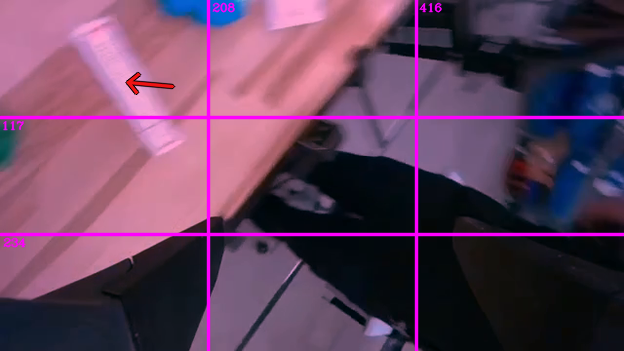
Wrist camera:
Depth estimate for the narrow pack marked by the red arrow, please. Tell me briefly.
Somewhere near 0.21 metres.
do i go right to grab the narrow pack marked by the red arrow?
No
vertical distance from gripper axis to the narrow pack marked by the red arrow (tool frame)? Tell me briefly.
Roughly 0.04 metres up.
